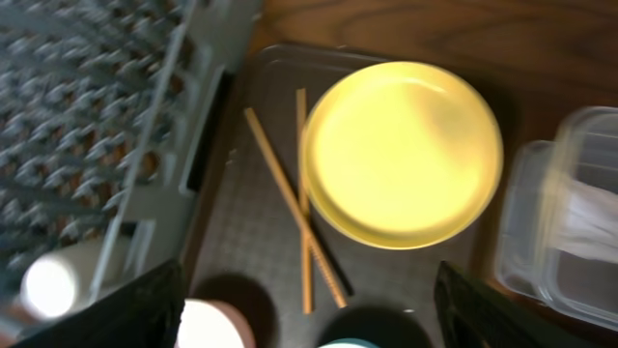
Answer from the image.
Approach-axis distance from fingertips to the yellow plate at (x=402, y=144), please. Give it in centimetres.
Roughly 23.3 centimetres.
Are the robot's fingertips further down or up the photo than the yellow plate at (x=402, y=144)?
In the photo, the robot's fingertips appear further down.
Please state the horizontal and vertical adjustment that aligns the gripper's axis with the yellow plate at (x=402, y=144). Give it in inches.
The gripper should go 3.8 inches to the right and 1.4 inches down.
